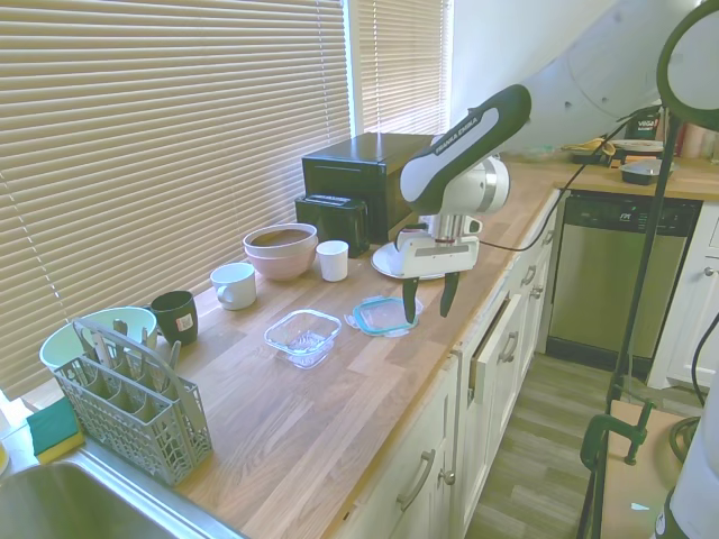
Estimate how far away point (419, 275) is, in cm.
80.8
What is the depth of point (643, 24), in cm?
41.0
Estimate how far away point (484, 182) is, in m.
0.674
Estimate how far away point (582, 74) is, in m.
0.465
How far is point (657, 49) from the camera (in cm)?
41.2
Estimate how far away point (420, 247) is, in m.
0.789
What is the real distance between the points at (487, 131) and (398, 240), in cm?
27.2
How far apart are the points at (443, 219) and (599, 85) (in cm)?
35.1
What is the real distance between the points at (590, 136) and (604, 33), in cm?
11.4
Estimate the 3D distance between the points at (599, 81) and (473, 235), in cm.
41.4
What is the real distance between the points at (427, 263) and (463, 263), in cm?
9.6
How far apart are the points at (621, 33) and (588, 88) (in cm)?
5.5
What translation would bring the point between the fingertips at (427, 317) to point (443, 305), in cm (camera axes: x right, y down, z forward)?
3.4, -2.1, 1.7
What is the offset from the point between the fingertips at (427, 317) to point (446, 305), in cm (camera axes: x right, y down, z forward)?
4.0, -2.1, 1.0
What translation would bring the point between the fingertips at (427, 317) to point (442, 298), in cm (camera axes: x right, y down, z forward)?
3.2, -3.7, 1.8
